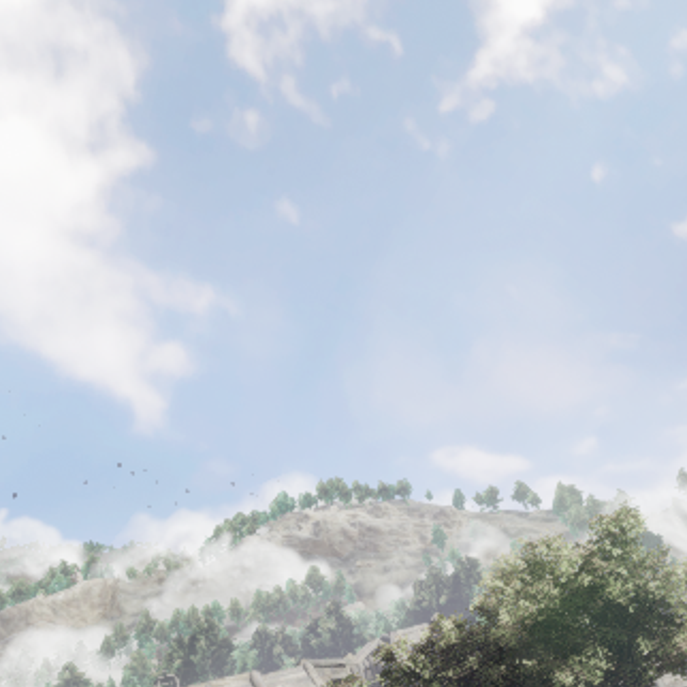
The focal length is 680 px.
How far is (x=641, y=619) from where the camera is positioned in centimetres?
2042

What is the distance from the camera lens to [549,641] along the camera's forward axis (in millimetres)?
20694

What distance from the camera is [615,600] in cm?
2021

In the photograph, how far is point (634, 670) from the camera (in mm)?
21105

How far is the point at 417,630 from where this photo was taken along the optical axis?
1958 inches

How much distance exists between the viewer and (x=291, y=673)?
3020 centimetres

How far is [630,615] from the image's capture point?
69.9ft

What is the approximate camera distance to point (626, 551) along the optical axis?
69.9 feet

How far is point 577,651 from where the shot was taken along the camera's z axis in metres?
20.2
